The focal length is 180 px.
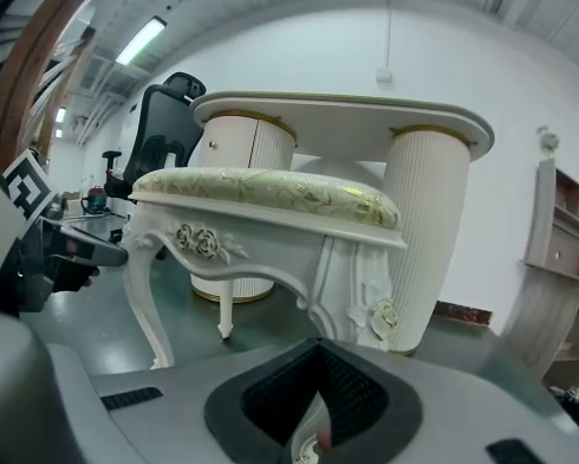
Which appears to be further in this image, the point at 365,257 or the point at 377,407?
the point at 365,257

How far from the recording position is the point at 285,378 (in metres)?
0.067

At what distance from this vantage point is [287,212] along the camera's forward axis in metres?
0.136

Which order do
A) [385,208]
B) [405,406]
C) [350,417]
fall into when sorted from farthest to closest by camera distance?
1. [385,208]
2. [350,417]
3. [405,406]

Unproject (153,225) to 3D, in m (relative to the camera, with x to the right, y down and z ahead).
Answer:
(-0.183, -0.013, 0.217)

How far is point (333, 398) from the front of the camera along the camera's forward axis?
0.072m

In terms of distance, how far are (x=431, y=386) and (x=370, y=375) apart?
0.026 meters

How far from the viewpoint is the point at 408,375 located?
0.051 m

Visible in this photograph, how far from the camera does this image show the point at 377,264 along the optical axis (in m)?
0.112

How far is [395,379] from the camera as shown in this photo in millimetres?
49

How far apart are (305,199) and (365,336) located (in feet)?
0.357

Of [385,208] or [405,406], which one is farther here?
[385,208]

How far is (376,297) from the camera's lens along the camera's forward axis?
0.362 ft

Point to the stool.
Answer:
(270, 197)

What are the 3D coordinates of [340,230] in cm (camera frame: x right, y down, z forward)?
(3.4, -0.2, 11.6)

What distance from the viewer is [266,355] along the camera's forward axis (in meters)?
0.080

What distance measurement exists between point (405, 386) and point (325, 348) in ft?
0.158

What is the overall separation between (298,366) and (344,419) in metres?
0.039
